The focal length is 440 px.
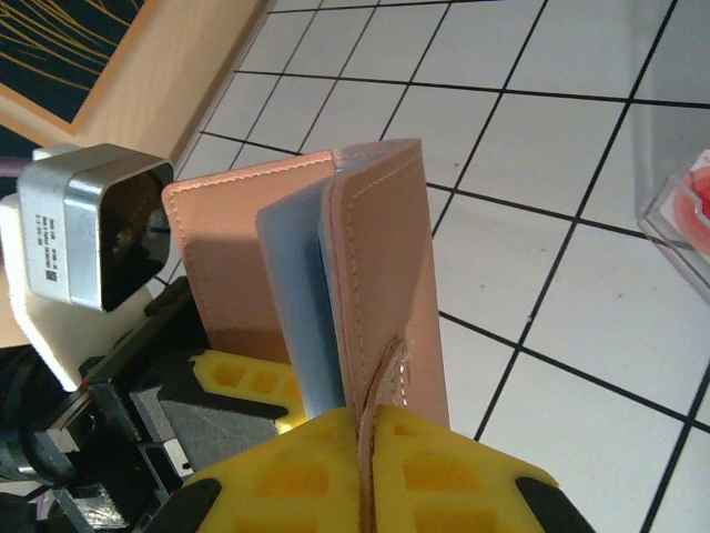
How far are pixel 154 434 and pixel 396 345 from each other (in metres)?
0.085

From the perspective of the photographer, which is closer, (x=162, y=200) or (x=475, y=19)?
(x=162, y=200)

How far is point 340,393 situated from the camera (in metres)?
0.092

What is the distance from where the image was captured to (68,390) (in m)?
0.141

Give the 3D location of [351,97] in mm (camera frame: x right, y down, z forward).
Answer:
(-4, -189, 475)

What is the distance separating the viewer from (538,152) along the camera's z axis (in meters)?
0.342

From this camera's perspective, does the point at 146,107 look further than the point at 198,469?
Yes

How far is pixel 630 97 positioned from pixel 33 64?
2.086 feet

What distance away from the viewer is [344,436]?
7.6 centimetres

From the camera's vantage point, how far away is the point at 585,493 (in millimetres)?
255

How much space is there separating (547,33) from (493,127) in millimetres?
96

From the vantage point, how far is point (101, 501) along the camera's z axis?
0.434 feet

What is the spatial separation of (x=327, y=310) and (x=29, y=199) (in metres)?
0.093

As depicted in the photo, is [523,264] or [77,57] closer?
[523,264]

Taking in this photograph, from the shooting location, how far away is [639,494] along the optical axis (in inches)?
9.54

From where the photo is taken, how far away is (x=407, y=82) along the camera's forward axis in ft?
1.444

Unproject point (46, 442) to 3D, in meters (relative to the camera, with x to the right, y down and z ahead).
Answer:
(-0.093, 0.051, 0.130)

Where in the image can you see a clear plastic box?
[679,200]
